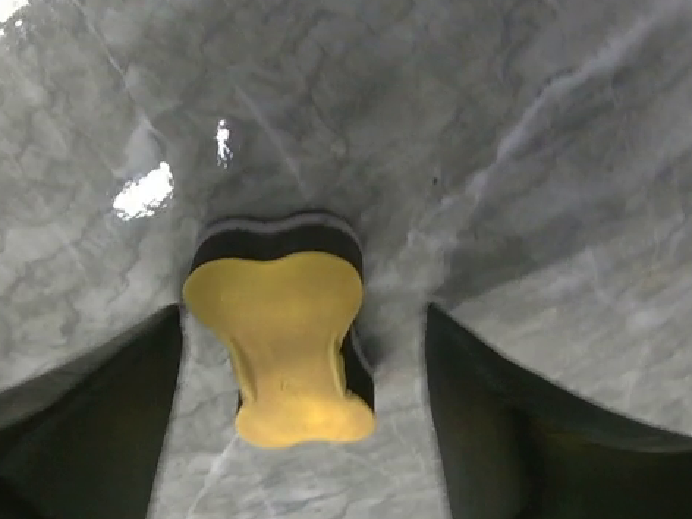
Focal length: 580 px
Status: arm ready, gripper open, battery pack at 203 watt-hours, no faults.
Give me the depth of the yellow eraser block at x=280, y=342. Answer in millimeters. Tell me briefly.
Close to 133 millimeters.

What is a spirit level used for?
A spirit level is used to check whether a surface is perfectly horizontal or vertical.

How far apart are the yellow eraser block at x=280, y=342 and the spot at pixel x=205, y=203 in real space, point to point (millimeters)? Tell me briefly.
I get 36 millimeters.

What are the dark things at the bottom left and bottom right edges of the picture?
The gripper's fingers

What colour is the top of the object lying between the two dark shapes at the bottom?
Yellow

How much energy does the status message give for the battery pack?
The battery pack is at 203 watt-hours.

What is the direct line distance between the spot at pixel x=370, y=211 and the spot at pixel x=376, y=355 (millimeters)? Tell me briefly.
Roughly 52 millimeters in a straight line.

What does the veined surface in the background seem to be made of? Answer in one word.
Marble

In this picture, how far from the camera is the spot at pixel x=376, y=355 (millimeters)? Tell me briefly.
167 millimeters, roughly.

